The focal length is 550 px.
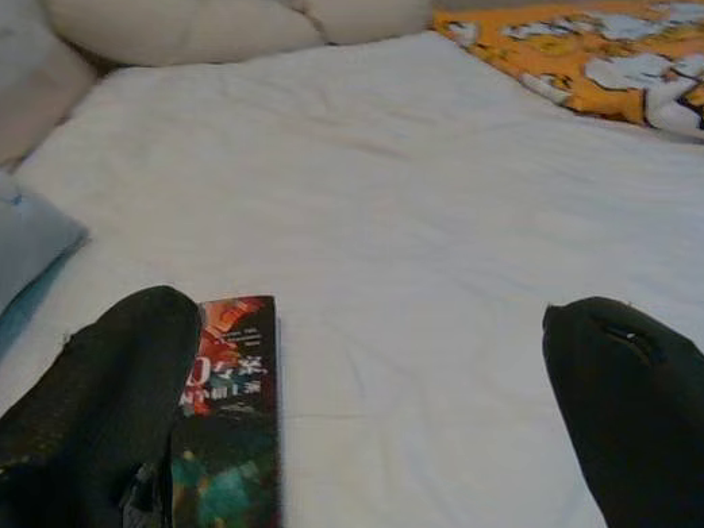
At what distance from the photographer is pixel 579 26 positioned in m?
1.110

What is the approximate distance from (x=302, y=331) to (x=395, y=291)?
8.7 cm

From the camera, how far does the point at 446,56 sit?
3.399 ft

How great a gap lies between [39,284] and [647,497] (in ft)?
1.694

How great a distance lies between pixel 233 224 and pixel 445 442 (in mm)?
324

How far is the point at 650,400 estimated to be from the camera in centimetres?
7.4

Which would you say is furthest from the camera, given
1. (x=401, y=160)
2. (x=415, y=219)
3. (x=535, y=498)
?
(x=401, y=160)

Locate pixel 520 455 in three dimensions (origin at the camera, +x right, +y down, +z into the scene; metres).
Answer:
(0.098, 0.112, 0.323)

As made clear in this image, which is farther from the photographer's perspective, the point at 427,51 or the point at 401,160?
the point at 427,51

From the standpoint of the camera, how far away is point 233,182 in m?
0.646

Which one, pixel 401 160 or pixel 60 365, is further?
pixel 401 160

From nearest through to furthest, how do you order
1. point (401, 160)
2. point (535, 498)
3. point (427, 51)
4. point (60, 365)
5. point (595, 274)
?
point (60, 365), point (535, 498), point (595, 274), point (401, 160), point (427, 51)

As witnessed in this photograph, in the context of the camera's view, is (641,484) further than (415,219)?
No

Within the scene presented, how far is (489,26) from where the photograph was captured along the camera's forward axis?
1135 mm

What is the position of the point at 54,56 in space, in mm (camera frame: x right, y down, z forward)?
(-527, -369, 966)

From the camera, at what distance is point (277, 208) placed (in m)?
0.585

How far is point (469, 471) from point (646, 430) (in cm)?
26.1

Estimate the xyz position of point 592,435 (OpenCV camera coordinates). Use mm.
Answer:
(37, 27, 86)

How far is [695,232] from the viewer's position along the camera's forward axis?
507mm

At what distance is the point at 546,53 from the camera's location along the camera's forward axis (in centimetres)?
97.1

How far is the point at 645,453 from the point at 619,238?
0.479m

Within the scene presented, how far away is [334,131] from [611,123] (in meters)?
0.357

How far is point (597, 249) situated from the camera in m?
0.494
